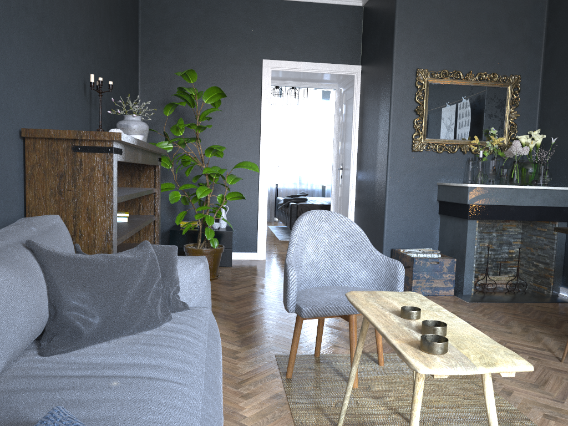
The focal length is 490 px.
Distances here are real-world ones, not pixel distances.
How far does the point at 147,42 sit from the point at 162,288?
14.0ft

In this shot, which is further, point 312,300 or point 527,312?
point 527,312

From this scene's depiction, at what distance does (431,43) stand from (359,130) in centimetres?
134

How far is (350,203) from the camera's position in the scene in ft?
19.1

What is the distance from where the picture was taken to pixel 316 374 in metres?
2.47

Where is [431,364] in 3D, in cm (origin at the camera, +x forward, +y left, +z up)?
(122, -36, -35)

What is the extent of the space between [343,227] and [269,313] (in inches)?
45.5

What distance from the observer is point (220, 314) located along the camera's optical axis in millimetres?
3474

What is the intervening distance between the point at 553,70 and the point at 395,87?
1.49 meters

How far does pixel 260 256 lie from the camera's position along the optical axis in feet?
18.8

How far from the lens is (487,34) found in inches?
184

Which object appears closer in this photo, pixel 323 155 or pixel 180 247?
pixel 180 247

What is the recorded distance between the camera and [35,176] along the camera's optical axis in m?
2.35

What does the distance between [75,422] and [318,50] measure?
208 inches

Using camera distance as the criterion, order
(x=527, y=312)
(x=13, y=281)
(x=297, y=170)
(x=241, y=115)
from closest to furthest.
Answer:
(x=13, y=281)
(x=527, y=312)
(x=241, y=115)
(x=297, y=170)

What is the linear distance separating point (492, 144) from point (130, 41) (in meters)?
3.71

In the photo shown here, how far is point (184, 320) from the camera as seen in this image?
1.94 metres

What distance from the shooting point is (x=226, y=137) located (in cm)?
559

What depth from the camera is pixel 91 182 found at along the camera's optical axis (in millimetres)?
2382

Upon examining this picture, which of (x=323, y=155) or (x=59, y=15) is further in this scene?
(x=323, y=155)

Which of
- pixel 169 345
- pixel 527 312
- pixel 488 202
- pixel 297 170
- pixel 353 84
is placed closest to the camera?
pixel 169 345

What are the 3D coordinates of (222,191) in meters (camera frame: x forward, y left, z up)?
(5.64, 0.71, 0.34)

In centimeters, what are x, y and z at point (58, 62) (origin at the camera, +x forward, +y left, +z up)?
(283, 130, 91)
